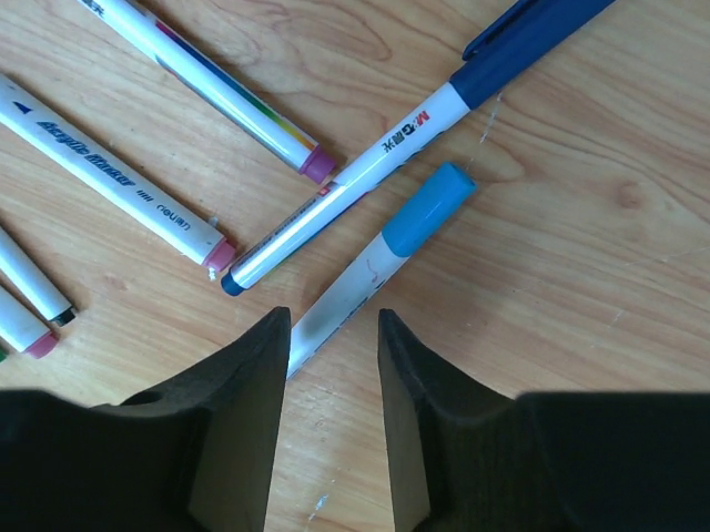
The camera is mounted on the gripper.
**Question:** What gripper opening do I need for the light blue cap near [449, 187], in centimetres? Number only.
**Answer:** 1.2

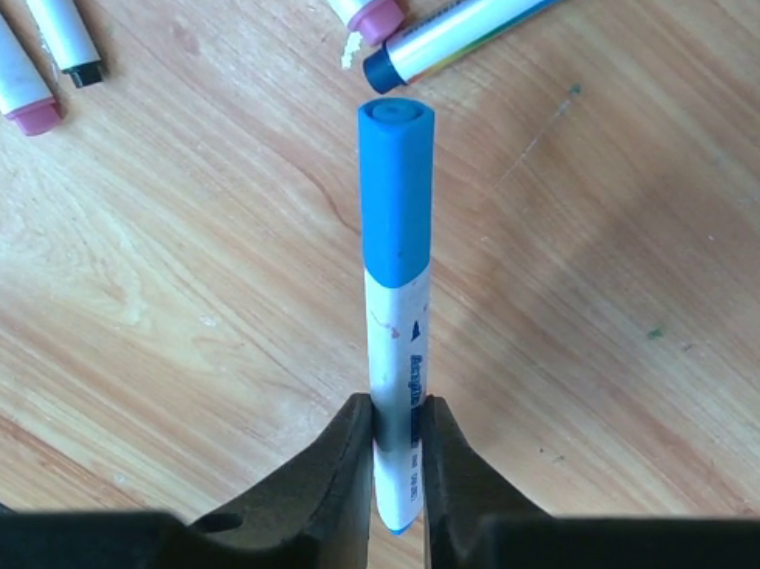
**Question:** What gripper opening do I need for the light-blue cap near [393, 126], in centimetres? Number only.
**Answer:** 1.2

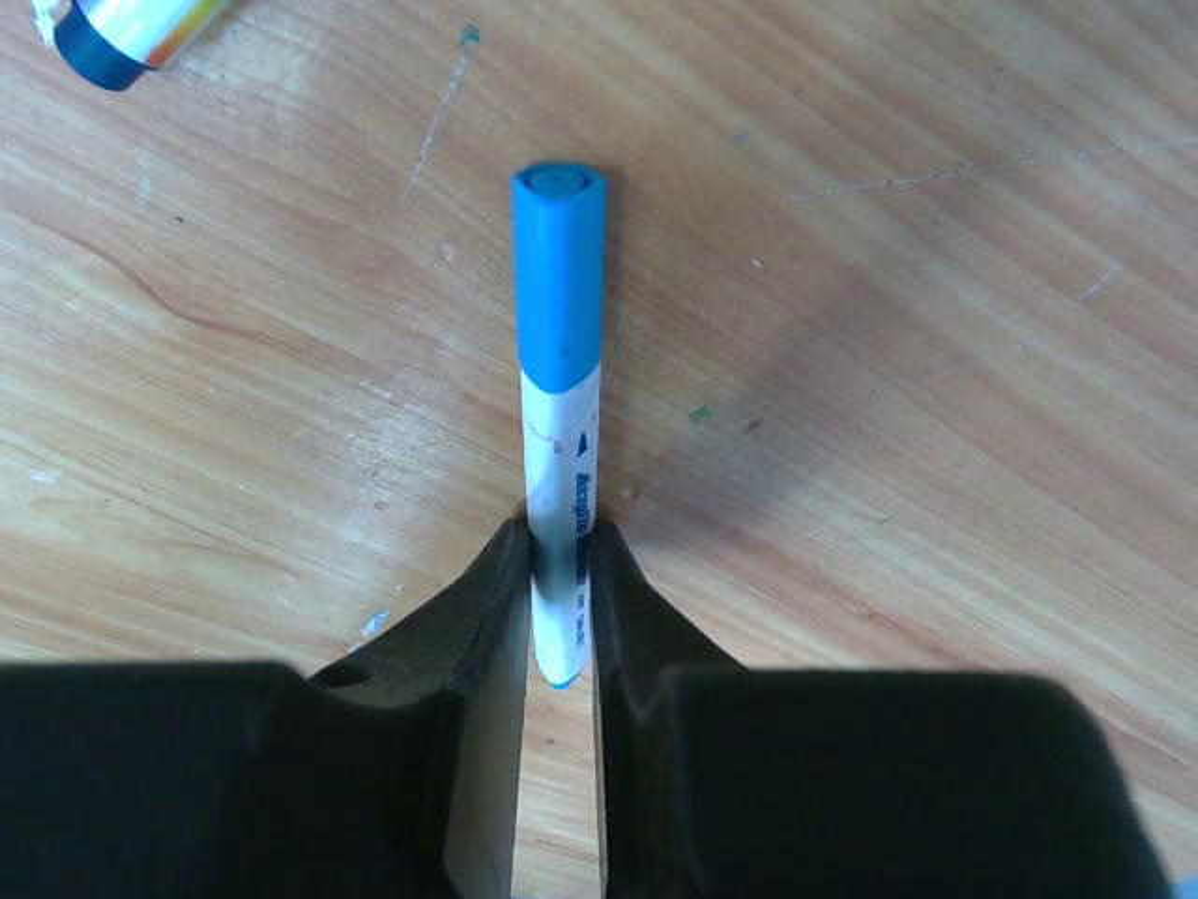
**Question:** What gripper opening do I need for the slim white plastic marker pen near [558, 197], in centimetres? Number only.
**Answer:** 1.2

